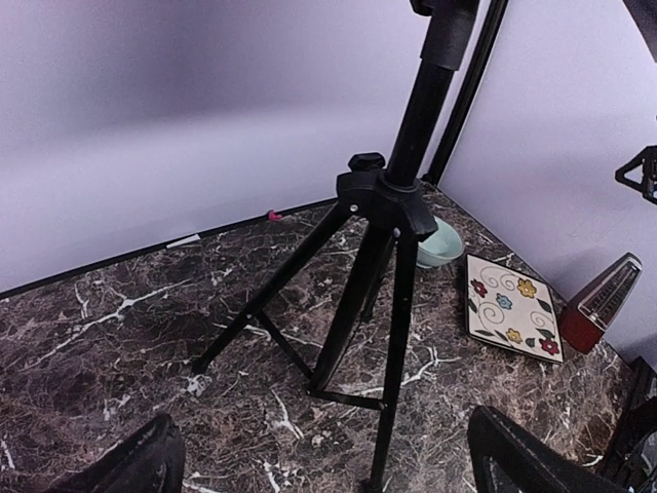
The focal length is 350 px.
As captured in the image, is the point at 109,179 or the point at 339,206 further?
the point at 109,179

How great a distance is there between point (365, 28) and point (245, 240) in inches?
16.69

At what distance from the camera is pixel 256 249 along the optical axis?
0.583 meters

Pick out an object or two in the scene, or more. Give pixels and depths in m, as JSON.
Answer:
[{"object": "tripod", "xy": [385, 195], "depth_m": 0.203}]

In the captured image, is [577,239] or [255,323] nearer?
[255,323]

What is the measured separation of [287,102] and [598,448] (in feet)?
2.544

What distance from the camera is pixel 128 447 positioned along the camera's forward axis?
0.069 m

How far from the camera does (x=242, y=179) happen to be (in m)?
0.588

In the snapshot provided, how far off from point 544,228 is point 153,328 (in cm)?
82.5

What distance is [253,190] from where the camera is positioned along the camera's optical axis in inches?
24.35

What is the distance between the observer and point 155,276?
0.494 metres

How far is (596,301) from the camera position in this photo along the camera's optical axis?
0.505m

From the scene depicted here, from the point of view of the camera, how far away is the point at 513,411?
429 millimetres

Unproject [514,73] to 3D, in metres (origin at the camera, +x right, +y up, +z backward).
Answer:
(0.455, 0.408, -0.668)

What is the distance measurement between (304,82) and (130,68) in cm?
27.6

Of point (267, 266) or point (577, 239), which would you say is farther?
point (577, 239)

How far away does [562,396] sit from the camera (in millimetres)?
455

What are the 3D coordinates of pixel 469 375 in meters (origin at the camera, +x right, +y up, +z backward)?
(0.223, -0.190, -0.470)
